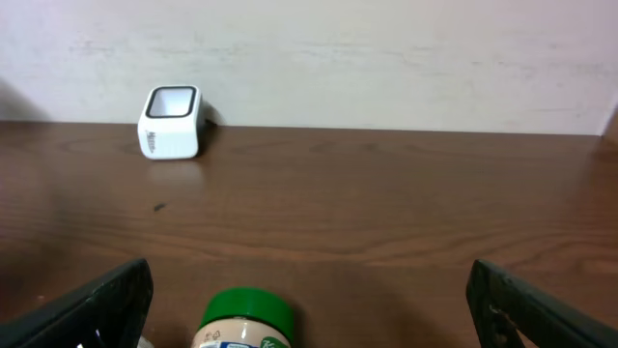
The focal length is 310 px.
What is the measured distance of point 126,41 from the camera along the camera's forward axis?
54.8 centimetres

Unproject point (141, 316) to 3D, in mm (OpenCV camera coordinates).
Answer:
(-47, 41, 89)

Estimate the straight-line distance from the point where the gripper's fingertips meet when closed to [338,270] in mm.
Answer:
230

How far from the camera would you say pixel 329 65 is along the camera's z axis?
1.827 feet

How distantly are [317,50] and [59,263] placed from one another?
1.534 ft

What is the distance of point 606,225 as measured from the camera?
376mm

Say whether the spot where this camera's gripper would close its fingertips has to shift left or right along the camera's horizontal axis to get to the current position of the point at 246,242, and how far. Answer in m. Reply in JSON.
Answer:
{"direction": "left", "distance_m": 0.066}

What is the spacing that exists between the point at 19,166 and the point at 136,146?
0.540 feet

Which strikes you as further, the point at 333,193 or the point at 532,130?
the point at 532,130

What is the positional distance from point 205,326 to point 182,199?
0.240 meters

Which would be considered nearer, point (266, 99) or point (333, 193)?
point (333, 193)

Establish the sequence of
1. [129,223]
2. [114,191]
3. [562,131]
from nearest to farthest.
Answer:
[129,223] → [114,191] → [562,131]

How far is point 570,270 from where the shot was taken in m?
0.316

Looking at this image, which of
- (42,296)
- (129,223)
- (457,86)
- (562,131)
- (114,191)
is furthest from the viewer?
(562,131)

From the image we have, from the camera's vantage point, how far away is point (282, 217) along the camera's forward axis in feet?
1.261

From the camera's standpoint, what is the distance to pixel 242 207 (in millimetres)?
401

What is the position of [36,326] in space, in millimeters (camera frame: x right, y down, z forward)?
(-54, 30, 62)

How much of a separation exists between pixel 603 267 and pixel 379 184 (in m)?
0.252

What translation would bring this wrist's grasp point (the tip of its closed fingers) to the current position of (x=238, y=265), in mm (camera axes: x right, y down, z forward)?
(-69, 59, 223)

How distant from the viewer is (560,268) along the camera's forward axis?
317 mm

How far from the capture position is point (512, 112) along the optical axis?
0.587 meters

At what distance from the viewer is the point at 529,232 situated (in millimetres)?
364

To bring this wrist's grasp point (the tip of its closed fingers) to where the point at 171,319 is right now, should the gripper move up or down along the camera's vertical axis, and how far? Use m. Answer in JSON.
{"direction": "down", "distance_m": 0.090}

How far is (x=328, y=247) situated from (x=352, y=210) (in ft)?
0.247

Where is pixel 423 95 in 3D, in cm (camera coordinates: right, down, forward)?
(21.7, -14.3, 57.7)

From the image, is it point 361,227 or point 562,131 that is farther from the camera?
point 562,131

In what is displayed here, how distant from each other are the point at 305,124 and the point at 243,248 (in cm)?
33.6
